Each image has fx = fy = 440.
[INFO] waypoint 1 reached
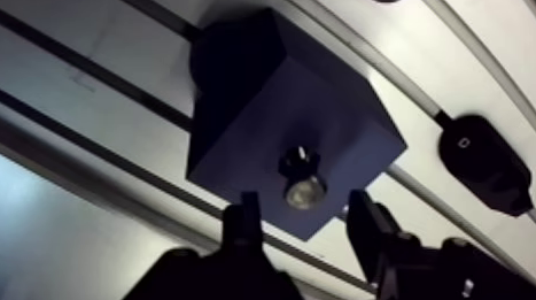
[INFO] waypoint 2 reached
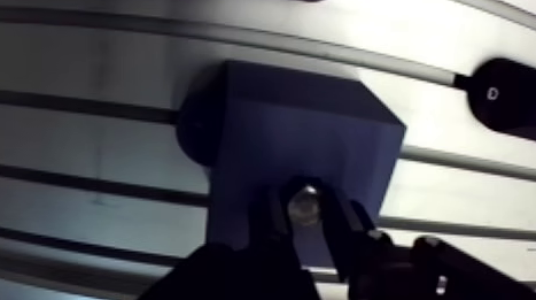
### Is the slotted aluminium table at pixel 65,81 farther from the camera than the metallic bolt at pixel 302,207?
yep

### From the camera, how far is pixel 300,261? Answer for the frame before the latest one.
Around 345 millimetres.

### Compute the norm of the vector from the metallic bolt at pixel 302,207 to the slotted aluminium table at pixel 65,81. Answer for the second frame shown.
Best guess: 148 millimetres.

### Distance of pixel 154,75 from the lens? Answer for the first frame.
The depth is 244 millimetres.

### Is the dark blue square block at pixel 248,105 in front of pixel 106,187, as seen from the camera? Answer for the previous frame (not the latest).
yep

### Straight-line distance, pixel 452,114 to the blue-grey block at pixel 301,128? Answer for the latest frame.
Best guess: 130 millimetres.

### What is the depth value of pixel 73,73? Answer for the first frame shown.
It's 239 millimetres away.

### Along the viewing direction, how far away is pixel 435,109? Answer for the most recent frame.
251 millimetres from the camera.

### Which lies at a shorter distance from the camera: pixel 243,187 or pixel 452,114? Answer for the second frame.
pixel 243,187

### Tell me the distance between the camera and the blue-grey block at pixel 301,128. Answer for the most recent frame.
Depth: 172 millimetres.

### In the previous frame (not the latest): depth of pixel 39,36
The depth is 227 millimetres.

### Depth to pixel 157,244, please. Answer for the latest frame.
273 millimetres or so.

